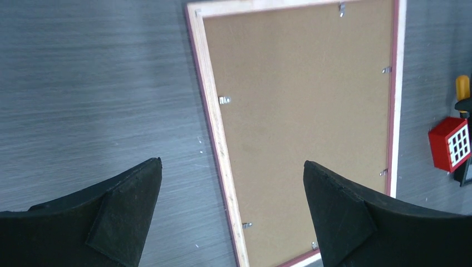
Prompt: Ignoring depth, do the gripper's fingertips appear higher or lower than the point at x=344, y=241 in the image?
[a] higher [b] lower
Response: a

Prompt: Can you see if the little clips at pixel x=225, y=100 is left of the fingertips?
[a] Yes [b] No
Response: a

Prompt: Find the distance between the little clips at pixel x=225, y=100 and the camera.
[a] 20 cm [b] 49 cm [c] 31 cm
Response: c

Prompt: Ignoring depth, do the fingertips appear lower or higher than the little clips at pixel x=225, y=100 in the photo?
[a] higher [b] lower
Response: b

